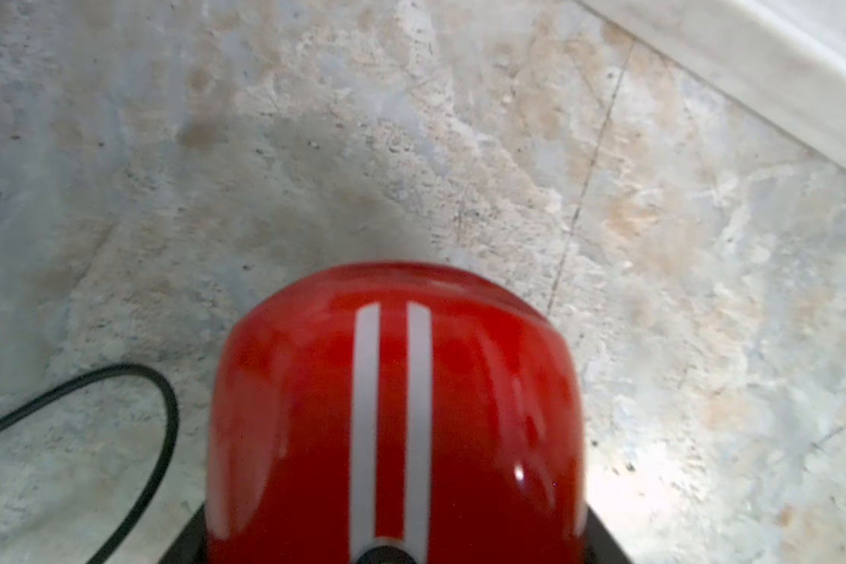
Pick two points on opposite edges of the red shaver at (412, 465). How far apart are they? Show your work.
Physical size ≈ 5.3 cm
Edges: (208, 465), (583, 465)
Size in pixels = 583 - 208 = 375 px
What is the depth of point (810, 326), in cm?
12.1
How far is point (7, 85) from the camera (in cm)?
11.0
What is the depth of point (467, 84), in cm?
11.6
